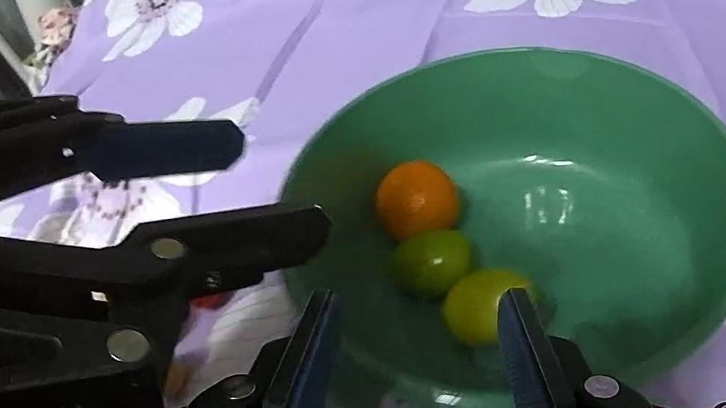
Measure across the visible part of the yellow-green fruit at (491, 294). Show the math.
Real size ≈ 3.8 cm
Opposite edges: (453, 335), (514, 272)
Size in pixels = √((514 − 453)² + (335 − 272)²) = 88 px
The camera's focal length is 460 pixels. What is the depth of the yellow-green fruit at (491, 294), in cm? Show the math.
Distance from the camera = focal length × real size / size in pixels = 460 × 3.8 / 88 = 19.9 cm
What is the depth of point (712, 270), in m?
0.166
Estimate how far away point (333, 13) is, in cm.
52.4
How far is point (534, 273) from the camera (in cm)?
22.8
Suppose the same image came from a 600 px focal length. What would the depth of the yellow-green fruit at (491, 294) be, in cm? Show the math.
Distance from the camera = focal length × real size / size in pixels = 600 × 3.8 / 88 = 25.9 cm
